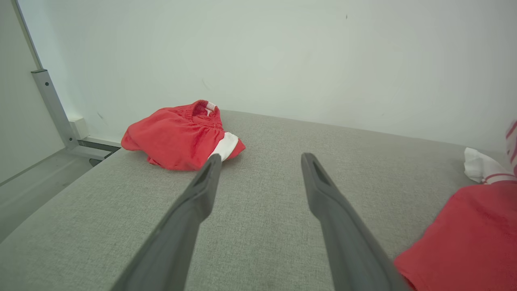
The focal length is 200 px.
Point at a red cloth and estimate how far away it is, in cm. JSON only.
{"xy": [178, 134], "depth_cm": 26.7}
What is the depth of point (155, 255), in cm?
5.6
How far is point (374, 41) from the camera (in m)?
0.517
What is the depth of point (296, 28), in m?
0.530
